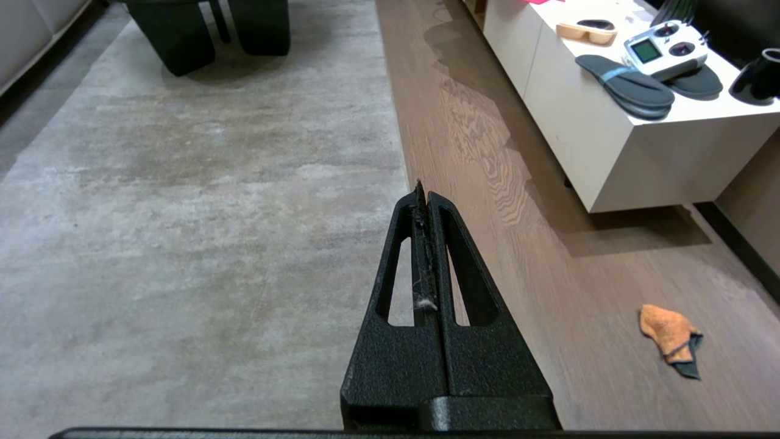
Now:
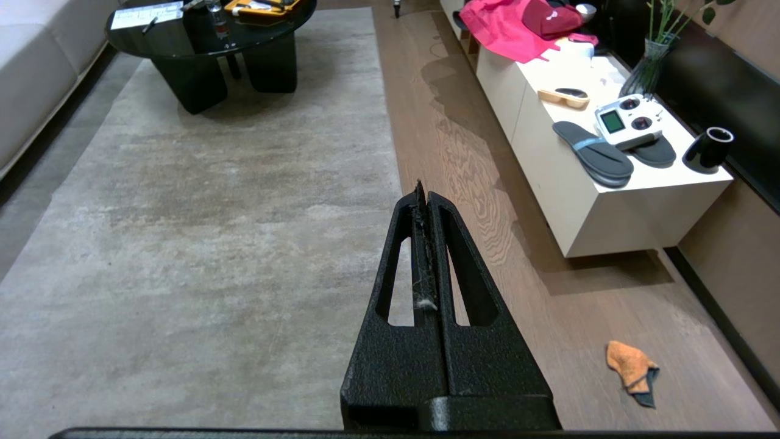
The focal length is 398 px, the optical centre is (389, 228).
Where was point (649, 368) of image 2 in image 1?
[692, 334]
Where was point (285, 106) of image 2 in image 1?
[277, 68]
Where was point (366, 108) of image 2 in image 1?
[364, 69]
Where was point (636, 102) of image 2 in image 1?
[674, 28]
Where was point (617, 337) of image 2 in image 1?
[651, 301]
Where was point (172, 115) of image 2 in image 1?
[155, 77]
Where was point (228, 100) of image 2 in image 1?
[215, 63]
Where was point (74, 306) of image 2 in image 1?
[31, 270]
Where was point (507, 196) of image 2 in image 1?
[519, 155]
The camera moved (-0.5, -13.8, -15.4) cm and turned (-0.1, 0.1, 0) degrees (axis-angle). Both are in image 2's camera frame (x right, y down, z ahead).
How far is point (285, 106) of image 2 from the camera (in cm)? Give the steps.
Match in image 1: (277, 68)
Lens distortion: small
Corrected for the turn = (277, 68) rotated by (0.1, -0.1, 0) degrees = (276, 67)
Shift in y = 67 - 106 = -39 px
Pixels from centre = 67 - 228 = -161 px
Depth = (focal length · move down - pixels from centre · move ahead) / shift = (398 · (-13.8) - (-161) · (-15.4)) / (-39) = (-5492.4 - 2479.4) / (-39) = -7971.8 / (-39) = 204.4 cm
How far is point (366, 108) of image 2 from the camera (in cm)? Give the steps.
Match in image 1: (364, 69)
Lens distortion: small
Corrected for the turn = (364, 69) rotated by (0.1, -0.1, 0) degrees = (363, 68)
Shift in y = 68 - 108 = -40 px
Pixels from centre = 68 - 228 = -160 px
Depth = (focal length · move down - pixels from centre · move ahead) / shift = (398 · (-13.8) - (-160) · (-15.4)) / (-40) = (-5492.4 - 2464) / (-40) = -7956.4 / (-40) = 198.9 cm
